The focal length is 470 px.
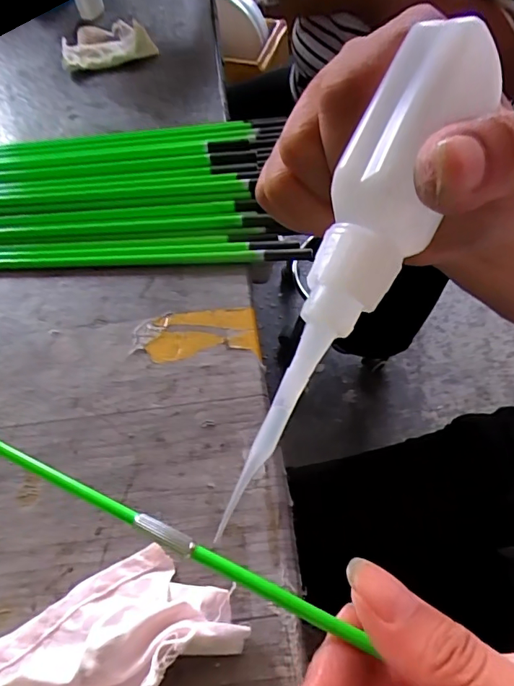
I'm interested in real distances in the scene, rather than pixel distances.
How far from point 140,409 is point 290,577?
13.6 cm

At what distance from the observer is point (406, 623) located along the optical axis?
116 millimetres

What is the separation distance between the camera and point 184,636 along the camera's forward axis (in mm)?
205

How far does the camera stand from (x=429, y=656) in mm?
110

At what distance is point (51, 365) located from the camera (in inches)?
12.80

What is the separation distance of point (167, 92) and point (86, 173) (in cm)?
14.8

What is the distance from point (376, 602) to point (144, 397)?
0.218 metres

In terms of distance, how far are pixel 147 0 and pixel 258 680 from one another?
0.748 meters

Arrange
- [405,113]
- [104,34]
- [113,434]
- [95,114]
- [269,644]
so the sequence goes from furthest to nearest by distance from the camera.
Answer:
1. [104,34]
2. [95,114]
3. [113,434]
4. [269,644]
5. [405,113]

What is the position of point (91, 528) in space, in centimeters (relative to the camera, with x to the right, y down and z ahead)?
(-9.4, 10.5, 26.6)

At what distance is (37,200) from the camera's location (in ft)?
1.297

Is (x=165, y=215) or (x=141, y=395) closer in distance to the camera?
(x=141, y=395)

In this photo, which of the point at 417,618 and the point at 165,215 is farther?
the point at 165,215

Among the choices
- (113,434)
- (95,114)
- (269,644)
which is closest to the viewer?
(269,644)

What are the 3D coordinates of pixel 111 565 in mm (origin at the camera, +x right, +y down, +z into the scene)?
(-79, 121, 254)

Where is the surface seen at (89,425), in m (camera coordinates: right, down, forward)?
(-0.107, 0.053, 0.299)

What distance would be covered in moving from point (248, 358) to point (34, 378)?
0.483ft

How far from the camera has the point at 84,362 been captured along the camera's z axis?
0.325m

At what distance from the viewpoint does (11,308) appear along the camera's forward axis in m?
0.353

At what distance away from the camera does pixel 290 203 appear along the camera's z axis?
0.159 m

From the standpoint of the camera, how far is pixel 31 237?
38.2cm

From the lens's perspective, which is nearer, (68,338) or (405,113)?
(405,113)

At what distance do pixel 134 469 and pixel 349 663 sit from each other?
19.2 cm
